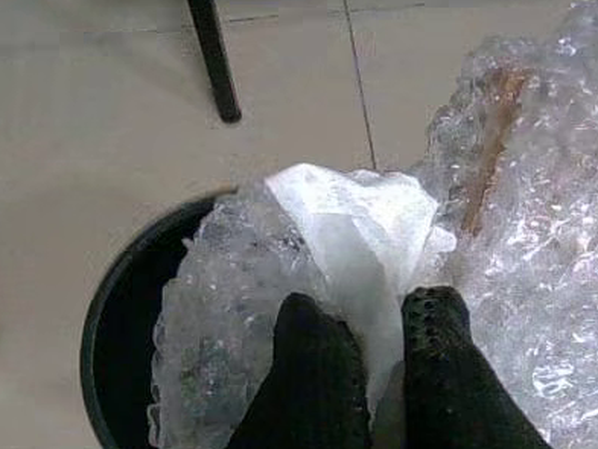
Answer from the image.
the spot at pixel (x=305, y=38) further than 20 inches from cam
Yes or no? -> Yes.
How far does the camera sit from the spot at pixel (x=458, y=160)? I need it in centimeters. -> Roughly 12.0 centimeters.
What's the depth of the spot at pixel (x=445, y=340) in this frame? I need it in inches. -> Roughly 2.9 inches.
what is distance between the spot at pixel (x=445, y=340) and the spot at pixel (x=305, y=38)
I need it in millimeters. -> Roughly 863 millimeters.
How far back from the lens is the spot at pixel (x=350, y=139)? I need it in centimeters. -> Roughly 83.2 centimeters.
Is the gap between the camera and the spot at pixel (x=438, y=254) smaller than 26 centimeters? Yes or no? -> Yes.
